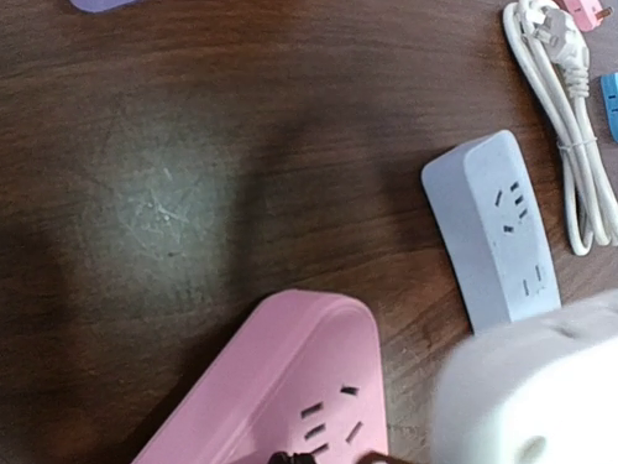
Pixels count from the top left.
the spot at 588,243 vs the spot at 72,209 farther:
spot at 588,243
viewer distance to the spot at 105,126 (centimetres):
11
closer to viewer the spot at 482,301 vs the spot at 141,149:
spot at 141,149
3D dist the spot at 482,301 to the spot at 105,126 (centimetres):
16
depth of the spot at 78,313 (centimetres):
10
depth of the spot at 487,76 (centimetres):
20
